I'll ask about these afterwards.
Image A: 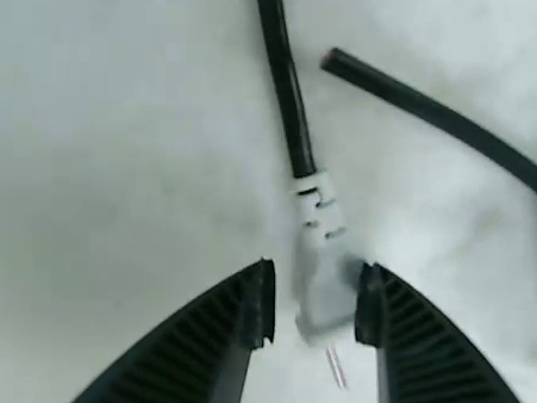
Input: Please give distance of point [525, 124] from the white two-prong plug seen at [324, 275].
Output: 2.1in
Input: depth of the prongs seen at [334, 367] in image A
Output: 5.3in
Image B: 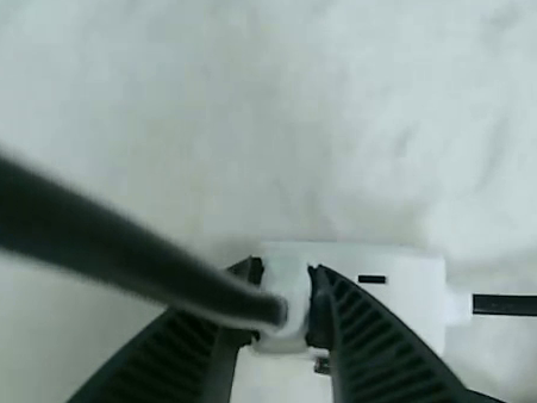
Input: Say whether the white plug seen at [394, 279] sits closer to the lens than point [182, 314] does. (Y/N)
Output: N
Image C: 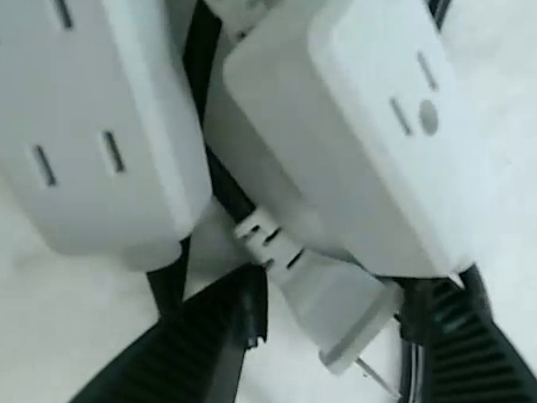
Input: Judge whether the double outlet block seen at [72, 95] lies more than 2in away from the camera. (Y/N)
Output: Y
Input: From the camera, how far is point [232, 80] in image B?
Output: 6.2in
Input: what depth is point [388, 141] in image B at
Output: 5.9in
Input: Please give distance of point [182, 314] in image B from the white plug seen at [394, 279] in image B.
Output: 2.2in
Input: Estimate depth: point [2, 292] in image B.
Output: 6.4in
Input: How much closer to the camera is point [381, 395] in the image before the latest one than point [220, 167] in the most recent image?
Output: 0.8in
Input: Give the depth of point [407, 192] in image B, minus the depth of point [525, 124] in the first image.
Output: 1.6in
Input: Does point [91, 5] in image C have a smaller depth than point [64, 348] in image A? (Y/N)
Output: Y
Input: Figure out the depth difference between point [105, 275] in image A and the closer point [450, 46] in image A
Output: 1.1in
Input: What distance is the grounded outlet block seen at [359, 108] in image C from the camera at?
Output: 3.0in
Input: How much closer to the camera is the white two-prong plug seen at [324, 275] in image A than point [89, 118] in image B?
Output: 1.5in
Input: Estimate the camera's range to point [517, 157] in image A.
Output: 4.3in
